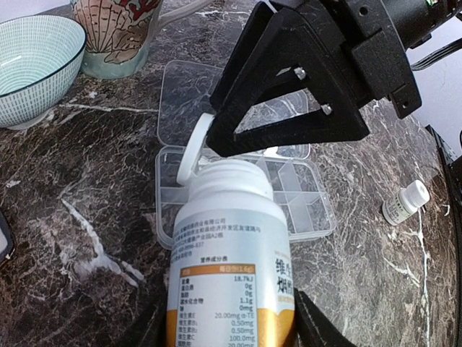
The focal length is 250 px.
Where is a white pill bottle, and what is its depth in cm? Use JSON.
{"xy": [231, 253], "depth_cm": 7.6}
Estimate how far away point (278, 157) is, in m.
0.21
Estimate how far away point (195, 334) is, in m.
0.06
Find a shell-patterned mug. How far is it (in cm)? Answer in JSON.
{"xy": [115, 36], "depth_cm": 16.2}
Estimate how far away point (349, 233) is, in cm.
19.5
